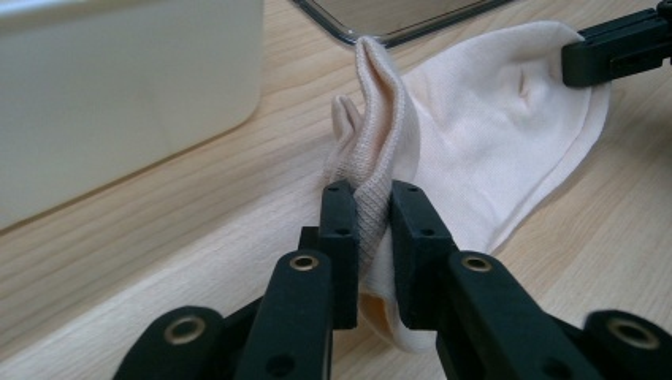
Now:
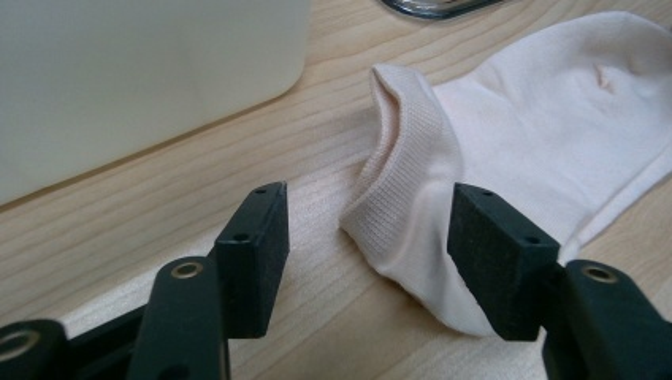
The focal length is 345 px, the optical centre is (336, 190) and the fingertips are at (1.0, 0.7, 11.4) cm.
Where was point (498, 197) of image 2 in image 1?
[422, 192]
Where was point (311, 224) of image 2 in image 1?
[270, 239]
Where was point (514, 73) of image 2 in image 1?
[443, 87]
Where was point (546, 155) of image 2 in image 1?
[463, 172]
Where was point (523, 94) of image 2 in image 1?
[448, 110]
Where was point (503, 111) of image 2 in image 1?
[427, 129]
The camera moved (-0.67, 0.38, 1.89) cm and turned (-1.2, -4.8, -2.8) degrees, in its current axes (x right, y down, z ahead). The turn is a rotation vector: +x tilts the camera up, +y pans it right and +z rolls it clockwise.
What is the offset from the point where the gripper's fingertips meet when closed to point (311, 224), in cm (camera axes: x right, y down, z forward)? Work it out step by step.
Match in image 1: (270, 239)
Lens distortion: small
Corrected for the turn = (270, 239) rotated by (1.2, 4.8, 2.8) degrees = (298, 229)
Disparity in x = 298 - 311 = -13 px
Pixels from centre = 298 - 336 = -38 px
Depth = (focal length * move right - pixels from centre * move ahead) / disparity = (345 * (-0.67) - (-38) * 1.89) / (-13) = (-231.15 - (-71.82)) / (-13) = -159.33 / (-13) = 12.3 cm
Right of the camera = (x - centre x) * depth / focal length = (311 - 336) * 12.3 / 345 = -0.9 cm
Down from the camera = (y - centre y) * depth / focal length = (224 - 190) * 12.3 / 345 = 1.2 cm
Offset = (right, down, depth) - fingertips = (-0.9, 1.2, 12.3) - (1.0, 0.7, 11.4) = (-1.9, 0.5, 0.9) cm
Between the fingers? maybe
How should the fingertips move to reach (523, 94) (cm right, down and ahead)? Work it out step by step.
Match in image 1: (448, 110)
Lens distortion: small
Corrected for the turn = (448, 110) rotated by (1.2, 4.8, 2.8) degrees = (486, 106)
Disparity in x = 486 - 523 = -37 px
Pixels from centre = 486 - 336 = 150 px
Depth = (focal length * move right - pixels from centre * move ahead) / disparity = (345 * (-0.67) - 150 * 1.89) / (-37) = (-231.15 - 283.5) / (-37) = -514.65 / (-37) = 13.9 cm
Right of the camera = (x - centre x) * depth / focal length = (523 - 336) * 13.9 / 345 = 7.5 cm
Down from the camera = (y - centre y) * depth / focal length = (94 - 190) * 13.9 / 345 = -3.9 cm
Offset = (right, down, depth) - fingertips = (7.5, -3.9, 13.9) - (1.0, 0.7, 11.4) = (6.5, -4.6, 2.5) cm
Between the fingers? no
